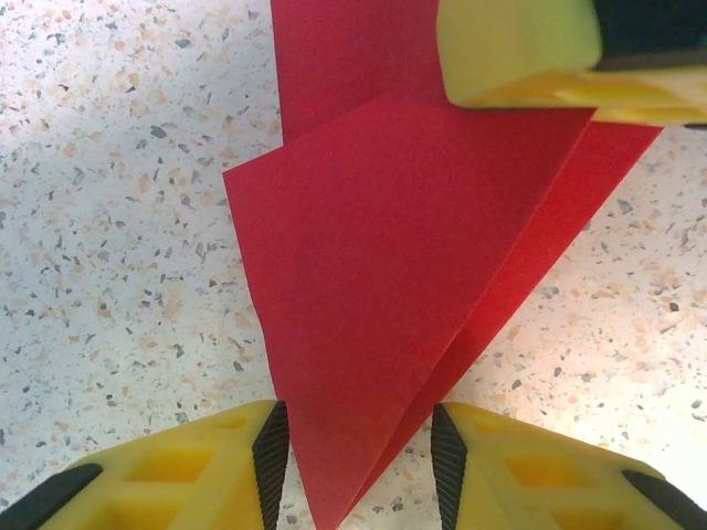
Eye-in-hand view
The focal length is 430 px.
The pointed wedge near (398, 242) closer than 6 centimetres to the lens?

no

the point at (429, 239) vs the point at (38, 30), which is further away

the point at (38, 30)

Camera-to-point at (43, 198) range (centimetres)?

12.4 centimetres

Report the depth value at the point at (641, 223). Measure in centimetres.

10.1 centimetres

